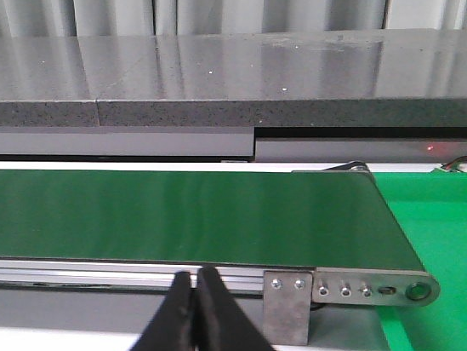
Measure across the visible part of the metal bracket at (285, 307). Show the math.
Actual size ≈ 3.2 cm
Edge pixels: (264, 307), (310, 307)
Size in the image = 310 - 264 = 46 px
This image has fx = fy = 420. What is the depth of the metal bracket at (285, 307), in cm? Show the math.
Distance = focal length * actual size / size in the image = 420 * 3.2 / 46 = 29.2 cm
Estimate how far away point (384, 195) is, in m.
0.489
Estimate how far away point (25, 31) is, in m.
1.218
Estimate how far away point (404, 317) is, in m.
0.334
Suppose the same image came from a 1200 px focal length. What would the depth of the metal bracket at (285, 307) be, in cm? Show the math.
Distance = focal length * actual size / size in the image = 1200 * 3.2 / 46 = 83.5 cm
